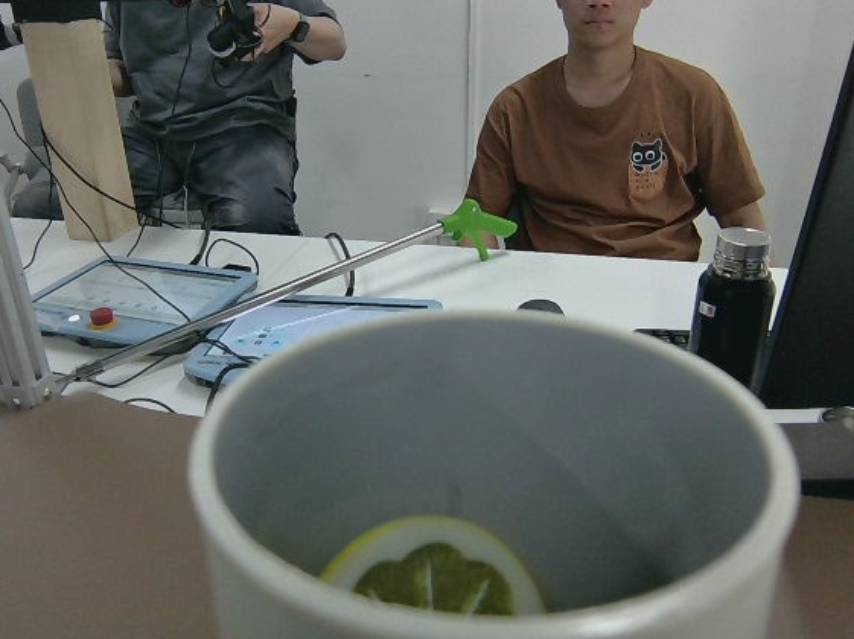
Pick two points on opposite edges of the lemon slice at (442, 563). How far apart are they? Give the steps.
True span ≈ 4.6 cm
Endpoints: (342, 549), (529, 576)
Span in the image = √((529 - 342)² + (576 - 549)²) = 189 px
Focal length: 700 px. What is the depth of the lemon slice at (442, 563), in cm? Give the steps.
Distance from the camera = focal length · true span / span in the image = 700 · 4.6 / 189 = 17.0 cm
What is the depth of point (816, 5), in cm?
205.7
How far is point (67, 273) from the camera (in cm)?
119.6
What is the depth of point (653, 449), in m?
0.159
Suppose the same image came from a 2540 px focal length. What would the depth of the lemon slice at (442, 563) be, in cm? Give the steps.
Distance from the camera = focal length · true span / span in the image = 2540 · 4.6 / 189 = 61.8 cm
